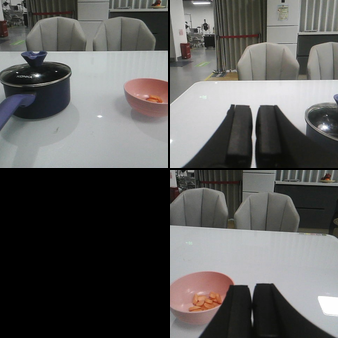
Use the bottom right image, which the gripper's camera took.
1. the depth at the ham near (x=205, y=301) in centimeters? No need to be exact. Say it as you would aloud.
Thirty-seven centimetres.
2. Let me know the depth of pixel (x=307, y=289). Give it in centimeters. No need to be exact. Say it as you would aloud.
Forty-six centimetres.
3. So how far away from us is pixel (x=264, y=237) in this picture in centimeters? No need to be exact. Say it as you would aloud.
Eighty-two centimetres.
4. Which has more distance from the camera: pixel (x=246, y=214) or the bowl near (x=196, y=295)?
Pixel (x=246, y=214).
